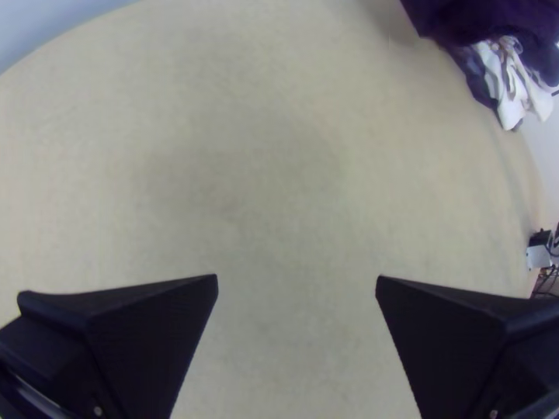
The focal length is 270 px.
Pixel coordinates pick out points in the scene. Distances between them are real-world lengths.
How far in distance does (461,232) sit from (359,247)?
0.185 meters

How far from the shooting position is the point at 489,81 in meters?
0.392

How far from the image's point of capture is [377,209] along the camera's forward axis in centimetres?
27.3

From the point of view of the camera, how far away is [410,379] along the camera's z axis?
7.1 centimetres

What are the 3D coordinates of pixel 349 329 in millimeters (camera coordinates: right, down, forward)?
(68, 118, 238)

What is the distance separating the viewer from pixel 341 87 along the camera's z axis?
0.294 metres

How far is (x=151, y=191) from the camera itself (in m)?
0.210

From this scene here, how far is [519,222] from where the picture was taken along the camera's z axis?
1.280 feet

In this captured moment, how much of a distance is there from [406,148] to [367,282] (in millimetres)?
177

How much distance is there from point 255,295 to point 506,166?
55.4 centimetres

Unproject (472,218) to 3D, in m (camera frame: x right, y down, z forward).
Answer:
(0.290, 0.012, 0.328)

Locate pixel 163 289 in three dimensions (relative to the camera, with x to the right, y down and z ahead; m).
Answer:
(-0.034, 0.023, 0.070)

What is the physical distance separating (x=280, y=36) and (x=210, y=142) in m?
0.176

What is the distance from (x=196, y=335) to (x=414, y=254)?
0.266 m

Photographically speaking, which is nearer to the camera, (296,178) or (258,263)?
(258,263)

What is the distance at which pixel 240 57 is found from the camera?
262 mm

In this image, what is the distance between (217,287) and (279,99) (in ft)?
0.706

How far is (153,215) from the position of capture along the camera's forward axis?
8.15 inches

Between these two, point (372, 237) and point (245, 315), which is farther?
point (372, 237)

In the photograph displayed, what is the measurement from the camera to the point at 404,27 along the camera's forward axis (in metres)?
0.387

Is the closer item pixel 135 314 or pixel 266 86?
pixel 135 314

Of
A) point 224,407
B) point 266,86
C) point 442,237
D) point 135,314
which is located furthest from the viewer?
point 442,237

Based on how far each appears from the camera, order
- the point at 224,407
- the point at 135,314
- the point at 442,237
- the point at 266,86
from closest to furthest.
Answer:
the point at 135,314
the point at 224,407
the point at 266,86
the point at 442,237
